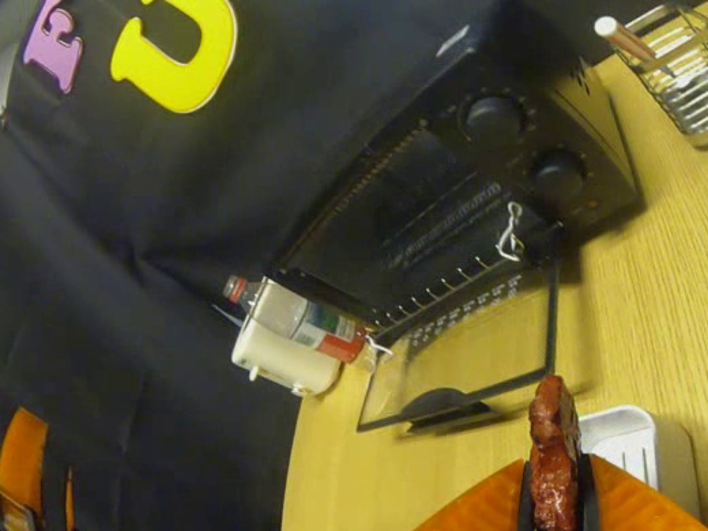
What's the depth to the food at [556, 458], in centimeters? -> I'd say 9.8 centimeters.
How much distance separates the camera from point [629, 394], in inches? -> Its depth is about 8.1 inches.
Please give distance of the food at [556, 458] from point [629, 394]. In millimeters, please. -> roughly 151 millimeters
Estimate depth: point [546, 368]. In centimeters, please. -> Looks like 23.4 centimeters.
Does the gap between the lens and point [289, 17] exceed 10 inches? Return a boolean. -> True
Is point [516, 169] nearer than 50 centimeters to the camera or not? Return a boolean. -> True
